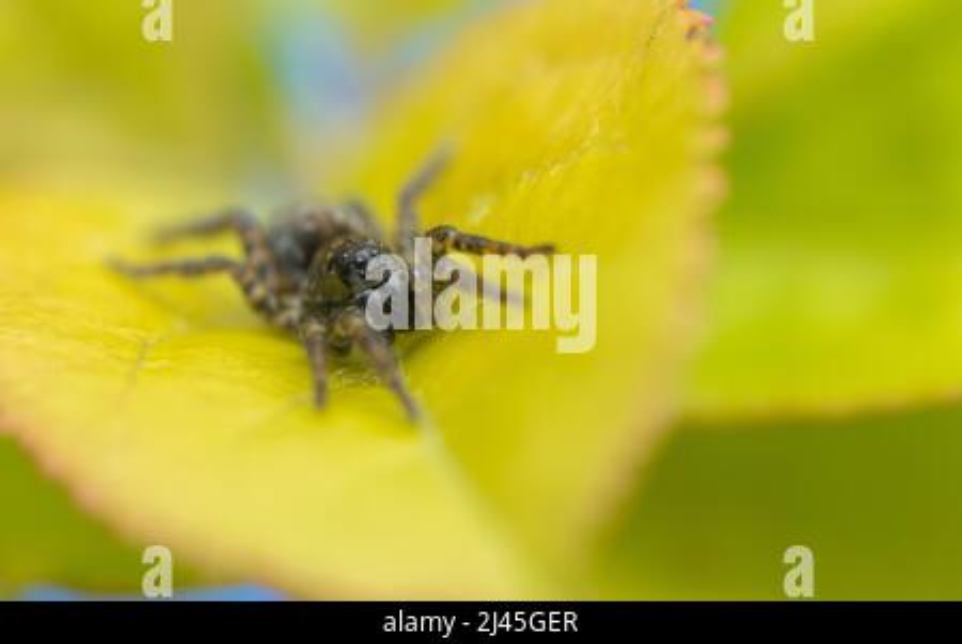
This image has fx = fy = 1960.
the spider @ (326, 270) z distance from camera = 6 cm.
